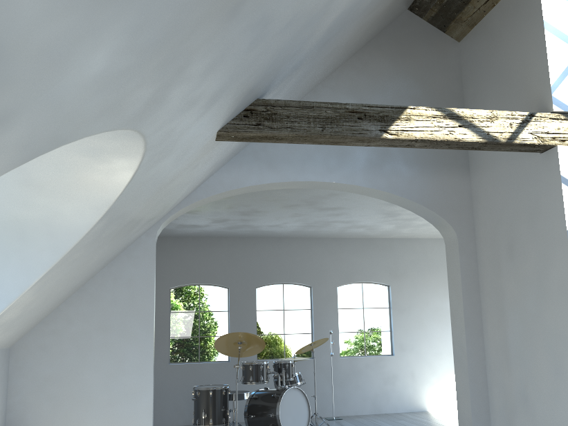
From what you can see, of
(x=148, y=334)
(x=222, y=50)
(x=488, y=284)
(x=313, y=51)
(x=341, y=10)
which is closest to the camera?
(x=222, y=50)

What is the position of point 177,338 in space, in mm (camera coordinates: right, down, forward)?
(-1698, 2004, 9835)

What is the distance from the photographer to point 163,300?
32.2 ft

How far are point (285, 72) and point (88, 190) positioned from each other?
4.74 feet

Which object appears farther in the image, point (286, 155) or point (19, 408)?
point (286, 155)

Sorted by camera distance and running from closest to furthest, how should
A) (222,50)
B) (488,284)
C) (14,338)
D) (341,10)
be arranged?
(222,50) < (341,10) < (14,338) < (488,284)

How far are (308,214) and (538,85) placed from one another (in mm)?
4342

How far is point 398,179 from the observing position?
17.5 ft

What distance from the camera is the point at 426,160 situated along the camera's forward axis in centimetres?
542

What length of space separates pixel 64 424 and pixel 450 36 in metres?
4.64

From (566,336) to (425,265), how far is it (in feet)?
21.8

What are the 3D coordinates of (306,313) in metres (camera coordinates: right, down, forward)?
(0.38, 1.69, 10.29)

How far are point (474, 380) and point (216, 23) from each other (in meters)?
3.97

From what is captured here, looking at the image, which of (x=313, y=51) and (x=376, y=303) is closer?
(x=313, y=51)

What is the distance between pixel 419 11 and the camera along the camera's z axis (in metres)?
5.62

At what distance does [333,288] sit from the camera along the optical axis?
1034 centimetres

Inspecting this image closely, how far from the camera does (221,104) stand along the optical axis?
3.34m

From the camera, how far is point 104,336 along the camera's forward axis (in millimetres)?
4653

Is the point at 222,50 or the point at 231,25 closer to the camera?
the point at 231,25

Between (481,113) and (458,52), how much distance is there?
5.71 ft

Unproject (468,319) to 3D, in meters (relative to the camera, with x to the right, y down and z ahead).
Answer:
(1.57, 0.91, 5.20)

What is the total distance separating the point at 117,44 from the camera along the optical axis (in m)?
1.82

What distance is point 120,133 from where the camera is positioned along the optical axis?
2683mm
